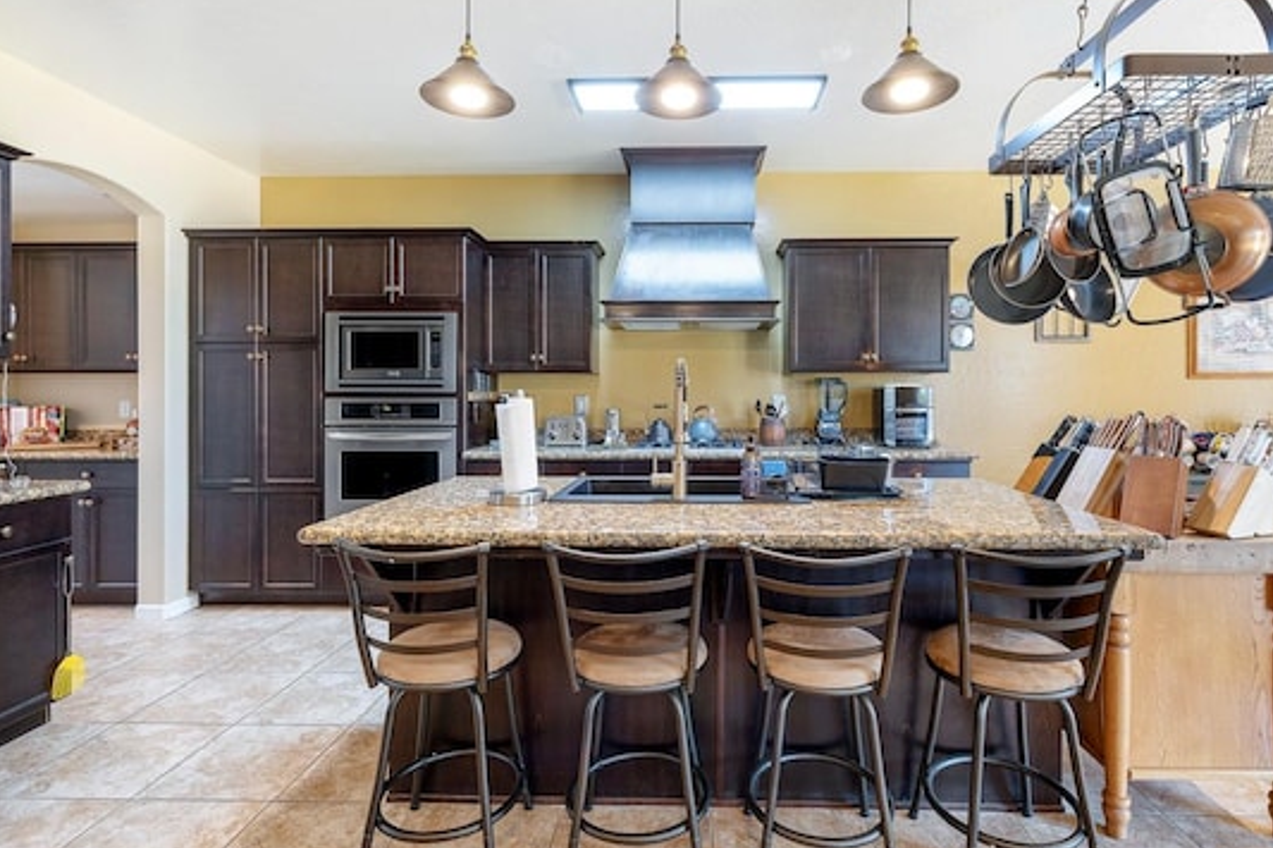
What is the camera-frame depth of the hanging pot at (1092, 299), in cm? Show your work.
Edges: (1061, 296), (1126, 296)
Physical size across the line of sight ≈ 20.4 cm
Size in pixels = 1126 - 1061 = 65 px
Focal length ≈ 690 px
Distance = focal length · physical size / size in pixels = 690 · 20.4 / 65 = 216.6 cm
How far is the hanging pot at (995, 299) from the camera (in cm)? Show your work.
Edges: (981, 252), (1032, 322)
Physical size across the line of sight ≈ 31.0 cm
Size in pixels = √((1032 - 981)² + (322 - 252)²) = 87 px
Distance = focal length · physical size / size in pixels = 690 · 31.0 / 87 = 245.9 cm
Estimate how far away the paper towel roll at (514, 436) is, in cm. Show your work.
Edges: (513, 393), (520, 493)
Physical size across the line of sight ≈ 32.8 cm
Size in pixels = √((520 - 513)² + (493 - 393)²) = 100 px
Distance = focal length · physical size / size in pixels = 690 · 32.8 / 100 = 226.3 cm
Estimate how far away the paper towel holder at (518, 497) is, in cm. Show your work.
Edges: (489, 495), (546, 497)
Physical size across the line of sight ≈ 18.8 cm
Size in pixels = √((546 - 489)² + (497 - 495)²) = 57 px
Distance = focal length · physical size / size in pixels = 690 · 18.8 / 57 = 227.6 cm
